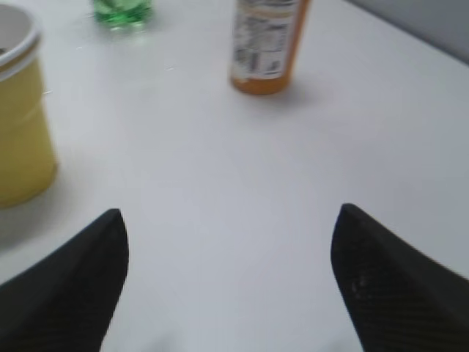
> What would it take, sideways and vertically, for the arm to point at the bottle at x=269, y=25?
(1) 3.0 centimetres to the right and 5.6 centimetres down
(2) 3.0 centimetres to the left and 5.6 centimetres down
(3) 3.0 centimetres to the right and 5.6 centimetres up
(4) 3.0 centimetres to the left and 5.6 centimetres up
(3)
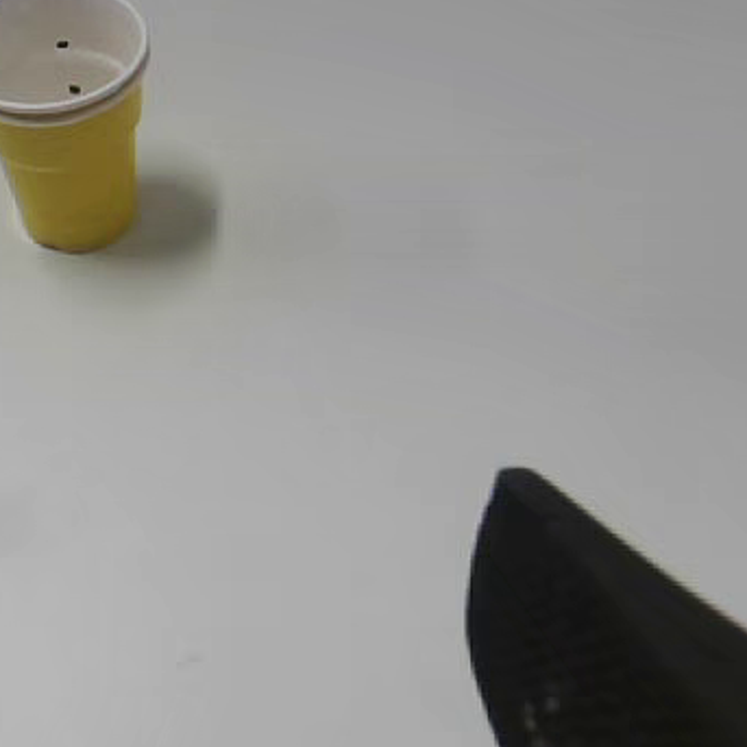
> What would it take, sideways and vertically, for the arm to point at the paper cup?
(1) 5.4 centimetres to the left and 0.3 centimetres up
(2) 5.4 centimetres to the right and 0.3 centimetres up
(1)
